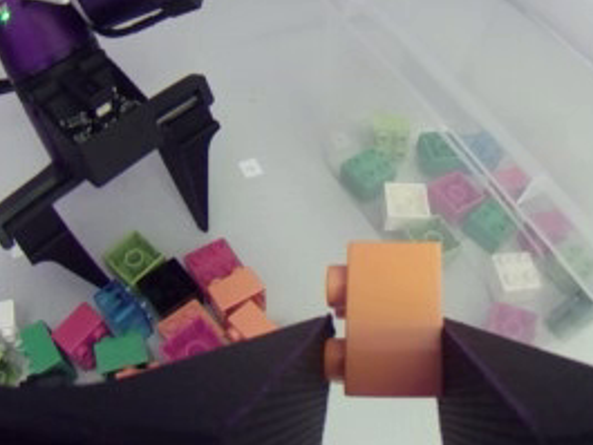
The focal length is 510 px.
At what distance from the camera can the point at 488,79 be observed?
15.58 inches

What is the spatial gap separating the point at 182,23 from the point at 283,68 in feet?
0.48

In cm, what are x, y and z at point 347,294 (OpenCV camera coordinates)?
(1.0, 1.4, 10.0)

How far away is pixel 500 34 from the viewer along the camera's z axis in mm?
371

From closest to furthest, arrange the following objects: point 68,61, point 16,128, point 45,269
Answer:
point 68,61 → point 45,269 → point 16,128

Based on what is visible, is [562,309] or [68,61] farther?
[68,61]

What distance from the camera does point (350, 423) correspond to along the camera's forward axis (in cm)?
29.1

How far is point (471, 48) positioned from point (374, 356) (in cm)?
37.4

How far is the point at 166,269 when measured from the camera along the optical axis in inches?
12.87

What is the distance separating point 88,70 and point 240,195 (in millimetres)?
175

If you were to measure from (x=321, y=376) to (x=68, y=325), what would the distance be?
9.68 inches

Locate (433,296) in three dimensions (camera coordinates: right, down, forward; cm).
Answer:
(2.7, 1.5, 9.7)

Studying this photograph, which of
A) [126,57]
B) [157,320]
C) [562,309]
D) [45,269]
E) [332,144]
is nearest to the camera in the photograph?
[562,309]

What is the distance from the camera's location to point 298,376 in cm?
7.4

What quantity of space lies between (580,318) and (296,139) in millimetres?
295

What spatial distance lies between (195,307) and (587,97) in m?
0.31

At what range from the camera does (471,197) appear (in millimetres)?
238

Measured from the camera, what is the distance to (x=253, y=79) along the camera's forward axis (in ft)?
1.59

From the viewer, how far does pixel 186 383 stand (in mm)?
59

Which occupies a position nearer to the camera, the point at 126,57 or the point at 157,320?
the point at 157,320

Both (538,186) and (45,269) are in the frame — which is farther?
(45,269)

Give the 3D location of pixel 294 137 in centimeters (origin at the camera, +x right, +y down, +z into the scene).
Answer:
(-0.3, -7.3, 43.7)

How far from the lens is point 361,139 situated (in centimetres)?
33.5
